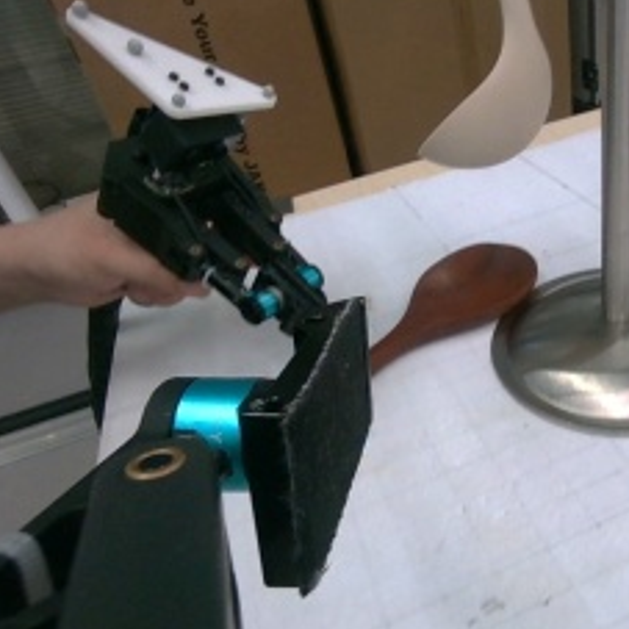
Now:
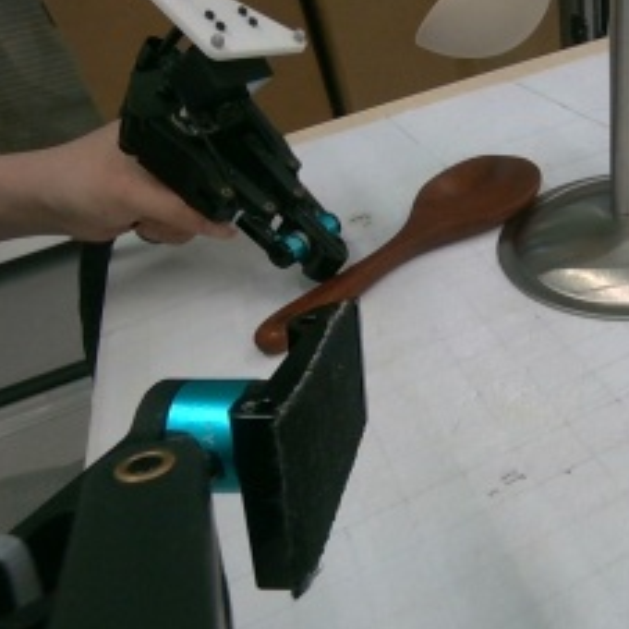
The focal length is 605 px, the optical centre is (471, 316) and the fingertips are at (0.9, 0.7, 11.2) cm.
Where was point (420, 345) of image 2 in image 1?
[411, 450]
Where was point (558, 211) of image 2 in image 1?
[552, 305]
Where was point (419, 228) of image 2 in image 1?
[417, 322]
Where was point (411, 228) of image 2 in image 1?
[409, 321]
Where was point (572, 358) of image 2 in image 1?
[556, 475]
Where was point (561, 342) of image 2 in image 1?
[547, 456]
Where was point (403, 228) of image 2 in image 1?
[402, 319]
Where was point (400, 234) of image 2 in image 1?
[399, 326]
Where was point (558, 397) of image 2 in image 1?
[540, 518]
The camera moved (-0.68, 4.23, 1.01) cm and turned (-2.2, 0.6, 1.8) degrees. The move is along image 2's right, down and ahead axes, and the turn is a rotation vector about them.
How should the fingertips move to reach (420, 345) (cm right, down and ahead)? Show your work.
Same point in image 1: (411, 450)
Lens distortion: small
Corrected for the turn = (411, 450) rotated by (2.2, -0.6, -1.8) degrees = (409, 428)
Disparity in y = 428 - 345 = 83 px
Pixels from centre = 428 - 316 = 112 px
Depth = (focal length * move down - pixels from centre * move ahead) / disparity = (605 * 4.23 - 112 * 1.01) / 83 = (2559.15 - 113.12) / 83 = 2446.03 / 83 = 29.5 cm
Right of the camera = (x - centre x) * depth / focal length = (420 - 471) * 29.5 / 605 = -2.5 cm
Down from the camera = (y - centre y) * depth / focal length = (345 - 316) * 29.5 / 605 = 1.4 cm
Offset = (right, down, depth) - fingertips = (-2.5, 1.4, 29.5) - (0.9, 0.7, 11.2) = (-3.4, 0.7, 18.3) cm
Would closing now pinch that exact spot? no
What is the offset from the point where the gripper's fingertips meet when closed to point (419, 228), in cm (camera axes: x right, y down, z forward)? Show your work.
Same point in image 1: (417, 322)
Lens distortion: small
Corrected for the turn = (417, 322) rotated by (2.2, -0.6, -1.8) degrees = (410, 301)
Disparity in y = 301 - 228 = 73 px
Pixels from centre = 301 - 316 = -15 px
Depth = (focal length * move down - pixels from centre * move ahead) / disparity = (605 * 4.23 - (-15) * 1.01) / 73 = (2559.15 - (-15.15)) / 73 = 2574.3 / 73 = 35.3 cm
Right of the camera = (x - centre x) * depth / focal length = (419 - 471) * 35.3 / 605 = -3.0 cm
Down from the camera = (y - centre y) * depth / focal length = (228 - 316) * 35.3 / 605 = -5.1 cm
Offset = (right, down, depth) - fingertips = (-3.0, -5.1, 35.3) - (0.9, 0.7, 11.2) = (-3.9, -5.8, 24.1) cm
Would closing now pinch that exact spot? no
